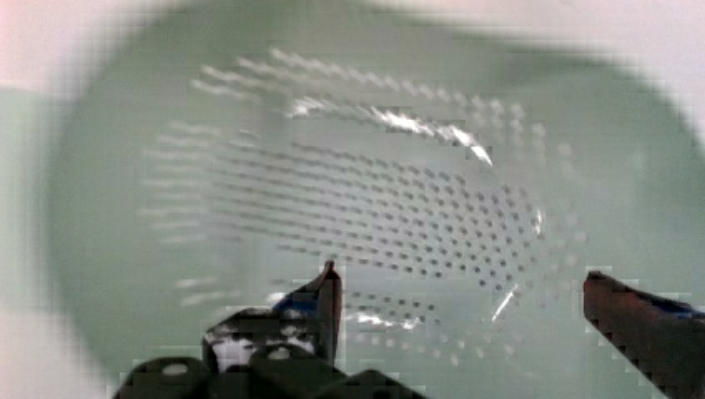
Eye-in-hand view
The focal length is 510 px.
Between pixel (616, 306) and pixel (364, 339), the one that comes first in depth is pixel (616, 306).
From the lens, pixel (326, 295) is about 5.4 inches away.
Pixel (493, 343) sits 10.0 inches from the camera.
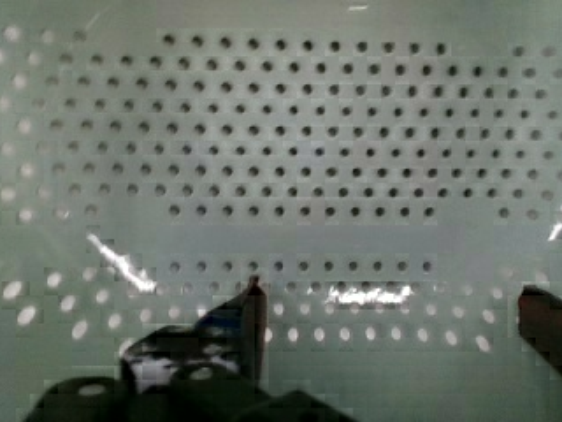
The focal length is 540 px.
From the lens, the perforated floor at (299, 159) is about 7.1 inches away.
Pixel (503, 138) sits 7.2 inches from the camera.
